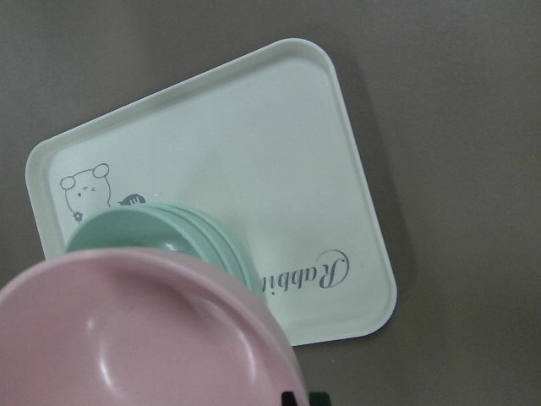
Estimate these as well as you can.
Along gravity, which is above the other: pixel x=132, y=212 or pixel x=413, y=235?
pixel x=132, y=212
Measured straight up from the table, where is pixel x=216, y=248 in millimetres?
roughly 74 millimeters
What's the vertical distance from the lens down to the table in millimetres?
roughly 288 millimeters
